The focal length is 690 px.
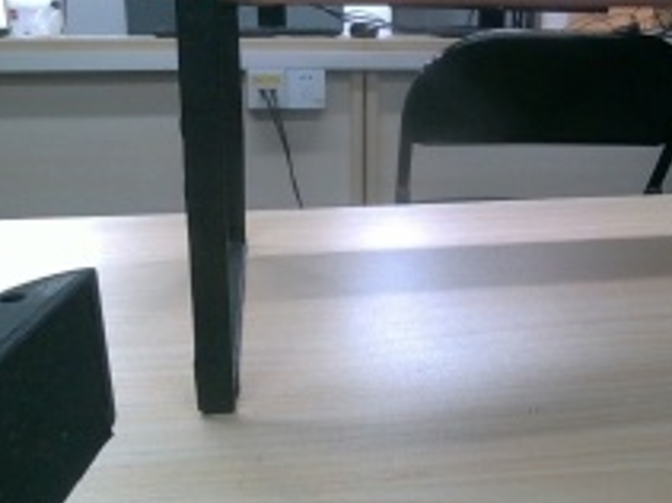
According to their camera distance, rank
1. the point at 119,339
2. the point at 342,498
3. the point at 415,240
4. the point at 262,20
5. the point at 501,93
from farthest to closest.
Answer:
the point at 262,20 → the point at 501,93 → the point at 415,240 → the point at 119,339 → the point at 342,498

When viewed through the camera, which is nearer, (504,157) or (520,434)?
(520,434)

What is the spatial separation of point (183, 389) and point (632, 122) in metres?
0.880

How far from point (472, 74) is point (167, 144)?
2.170 feet

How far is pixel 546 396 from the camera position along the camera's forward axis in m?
0.274

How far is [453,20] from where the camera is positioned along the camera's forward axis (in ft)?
6.030

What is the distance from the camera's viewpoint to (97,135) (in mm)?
1328

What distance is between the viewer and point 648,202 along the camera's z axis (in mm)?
568

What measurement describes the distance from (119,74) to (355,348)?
3.700ft

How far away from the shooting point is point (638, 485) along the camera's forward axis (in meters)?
0.219

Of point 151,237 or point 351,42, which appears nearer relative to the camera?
point 151,237

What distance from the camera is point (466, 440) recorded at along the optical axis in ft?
0.805

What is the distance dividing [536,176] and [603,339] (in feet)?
3.916

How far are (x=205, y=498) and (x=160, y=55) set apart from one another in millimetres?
1185

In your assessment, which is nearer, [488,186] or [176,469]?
[176,469]

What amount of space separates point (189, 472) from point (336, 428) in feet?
0.180

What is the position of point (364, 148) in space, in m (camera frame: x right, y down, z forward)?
(0.063, -0.221, 1.479)

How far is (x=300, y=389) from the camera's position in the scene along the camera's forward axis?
0.284m

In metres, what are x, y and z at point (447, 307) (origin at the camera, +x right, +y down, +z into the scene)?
(0.058, 0.029, 0.360)

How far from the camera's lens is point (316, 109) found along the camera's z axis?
4.744ft

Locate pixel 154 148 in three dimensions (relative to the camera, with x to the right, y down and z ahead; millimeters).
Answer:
(-346, -199, 1346)

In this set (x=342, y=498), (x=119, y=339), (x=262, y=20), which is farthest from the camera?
(x=262, y=20)

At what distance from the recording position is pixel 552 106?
969 mm
